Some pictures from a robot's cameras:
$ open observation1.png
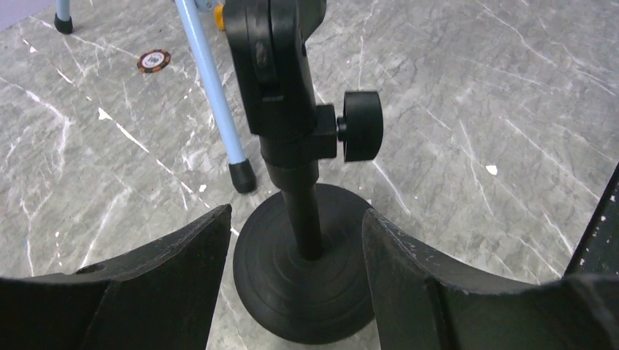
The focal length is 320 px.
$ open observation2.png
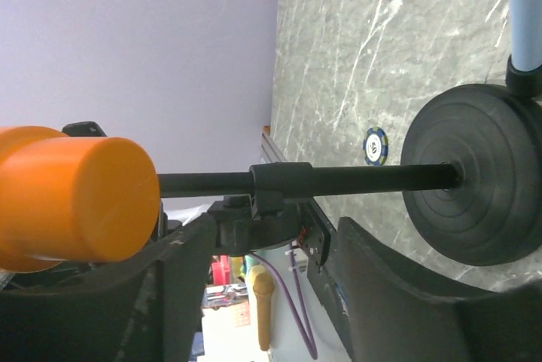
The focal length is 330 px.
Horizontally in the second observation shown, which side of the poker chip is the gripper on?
Left.
